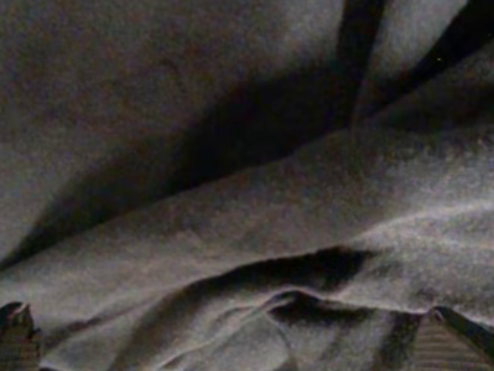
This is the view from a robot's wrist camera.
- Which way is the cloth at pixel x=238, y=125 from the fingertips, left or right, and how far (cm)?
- Looks like 0.3 centimeters to the right.
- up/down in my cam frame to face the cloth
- Needs to go up.
